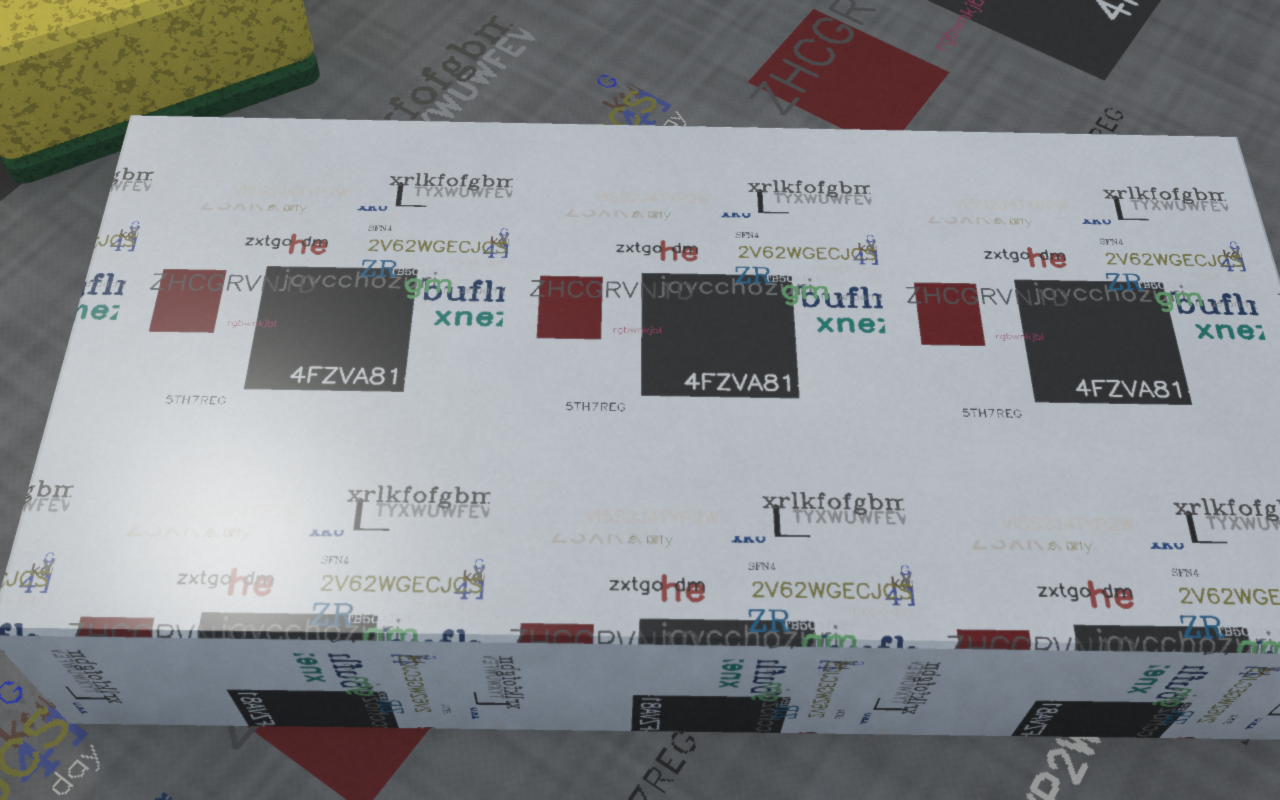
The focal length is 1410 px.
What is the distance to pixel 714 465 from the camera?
0.201m

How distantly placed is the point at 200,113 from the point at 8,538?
9.4cm

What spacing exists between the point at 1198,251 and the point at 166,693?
17.2 centimetres

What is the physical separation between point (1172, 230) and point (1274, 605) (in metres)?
0.065

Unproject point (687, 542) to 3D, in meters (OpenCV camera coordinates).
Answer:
(0.007, 0.020, 0.195)

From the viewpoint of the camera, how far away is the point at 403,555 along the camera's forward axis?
19.3 cm

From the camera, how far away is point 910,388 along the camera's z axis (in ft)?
0.686

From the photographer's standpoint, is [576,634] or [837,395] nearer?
[576,634]

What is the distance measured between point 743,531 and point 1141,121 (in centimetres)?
14.8

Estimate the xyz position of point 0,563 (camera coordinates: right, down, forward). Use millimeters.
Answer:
(-104, 27, 229)

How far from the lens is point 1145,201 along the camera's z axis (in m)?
0.230

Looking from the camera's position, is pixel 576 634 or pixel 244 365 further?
pixel 244 365

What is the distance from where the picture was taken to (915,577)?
0.192m

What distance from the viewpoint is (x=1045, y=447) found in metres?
0.204

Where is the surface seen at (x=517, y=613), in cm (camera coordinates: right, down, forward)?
(-1.6, 2.8, 18.8)

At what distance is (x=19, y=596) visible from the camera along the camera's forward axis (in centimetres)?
18.8

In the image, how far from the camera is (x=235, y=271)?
218 millimetres

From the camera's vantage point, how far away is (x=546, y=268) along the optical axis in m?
0.220

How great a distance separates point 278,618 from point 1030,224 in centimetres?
13.1

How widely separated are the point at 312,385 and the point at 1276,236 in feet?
0.607
